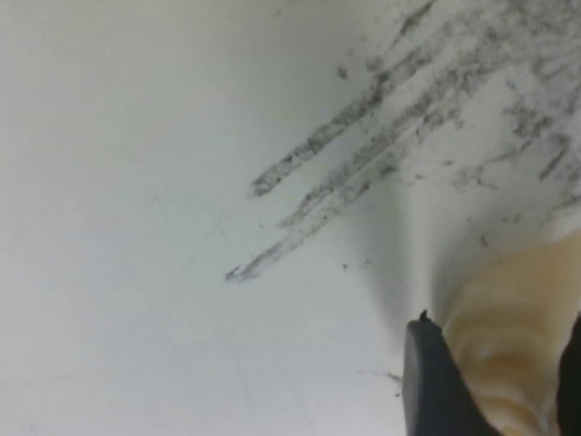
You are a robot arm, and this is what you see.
Range to the spot at pixel <543, 99>? Measure in inches.
Answer: Depth: 4.9 inches.
If you measured straight from the spot at pixel <440, 159> to the spot at pixel <515, 371> with a ruler, what would you get? Measure in inches.
Answer: My estimate is 1.9 inches.
Give the depth of the spot at pixel <440, 159> relative to the camera. Measure in inches.
Answer: Close to 5.0 inches.
Distance of the spot at pixel <99, 330> from camera < 12 inches?
Answer: yes
Estimate the distance from the camera to the spot at pixel <140, 315>. Measure in inches.
Answer: It's 5.3 inches away.
